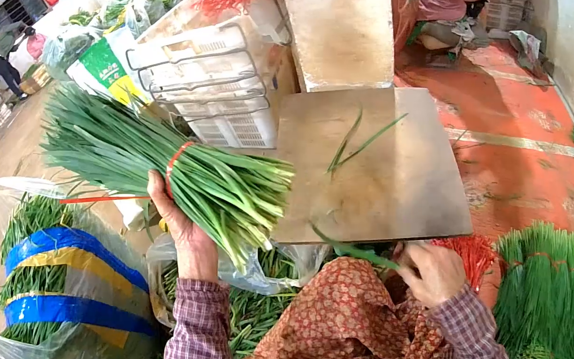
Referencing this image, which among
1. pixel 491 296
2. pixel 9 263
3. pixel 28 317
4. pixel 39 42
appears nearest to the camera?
pixel 28 317

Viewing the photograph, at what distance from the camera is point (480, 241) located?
77.7 centimetres

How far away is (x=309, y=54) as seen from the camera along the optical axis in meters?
0.751

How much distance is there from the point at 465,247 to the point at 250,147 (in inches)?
36.63

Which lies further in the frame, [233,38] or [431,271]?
[233,38]

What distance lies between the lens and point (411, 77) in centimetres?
136.4

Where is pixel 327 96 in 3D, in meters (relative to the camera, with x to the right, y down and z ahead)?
(0.113, -0.224, 0.764)

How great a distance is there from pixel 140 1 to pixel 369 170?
2168mm

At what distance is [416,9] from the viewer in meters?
1.116

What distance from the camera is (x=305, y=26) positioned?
0.683m

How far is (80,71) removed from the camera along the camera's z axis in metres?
1.040

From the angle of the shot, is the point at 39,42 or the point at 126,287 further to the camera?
the point at 39,42

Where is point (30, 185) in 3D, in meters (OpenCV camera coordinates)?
(-0.670, 0.013, 0.544)

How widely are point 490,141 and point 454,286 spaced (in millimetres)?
1049

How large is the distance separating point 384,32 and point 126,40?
1.211 metres

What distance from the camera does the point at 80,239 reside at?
543mm

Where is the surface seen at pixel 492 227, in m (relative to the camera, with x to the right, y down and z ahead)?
(0.722, 0.160, 0.815)

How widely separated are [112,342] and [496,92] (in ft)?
6.130

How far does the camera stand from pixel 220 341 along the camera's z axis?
1.107 ft

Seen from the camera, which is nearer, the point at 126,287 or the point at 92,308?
the point at 92,308

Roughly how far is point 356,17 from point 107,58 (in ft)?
3.838

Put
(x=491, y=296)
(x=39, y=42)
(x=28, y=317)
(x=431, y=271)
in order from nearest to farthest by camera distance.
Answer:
(x=431, y=271), (x=28, y=317), (x=491, y=296), (x=39, y=42)

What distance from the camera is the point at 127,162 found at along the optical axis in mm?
322
